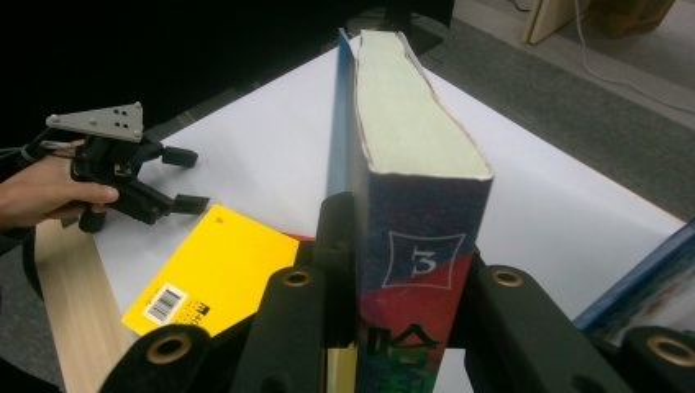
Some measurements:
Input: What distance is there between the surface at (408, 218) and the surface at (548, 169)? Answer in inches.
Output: They're about 16.5 inches apart.
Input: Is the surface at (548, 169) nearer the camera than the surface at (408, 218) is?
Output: nope
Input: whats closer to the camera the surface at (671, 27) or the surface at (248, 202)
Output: It's the surface at (248, 202).
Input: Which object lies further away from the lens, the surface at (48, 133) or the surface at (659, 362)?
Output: That would be the surface at (48, 133).
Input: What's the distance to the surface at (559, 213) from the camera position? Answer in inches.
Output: The camera is 14.8 inches from the surface at (559, 213).
